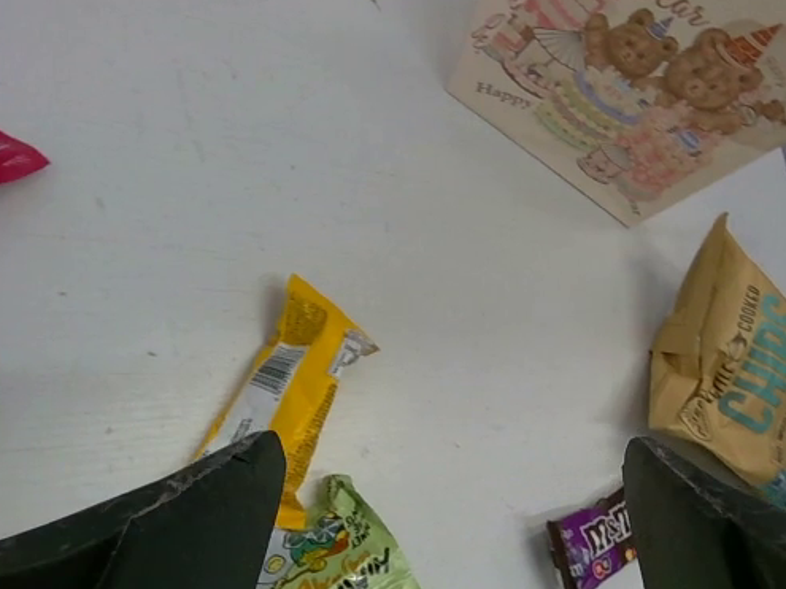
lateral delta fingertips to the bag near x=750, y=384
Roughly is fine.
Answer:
Right 23 cm.
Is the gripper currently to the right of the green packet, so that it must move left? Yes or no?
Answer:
Yes.
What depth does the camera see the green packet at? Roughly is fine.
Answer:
34 cm.
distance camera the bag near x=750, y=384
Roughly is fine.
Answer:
50 cm.
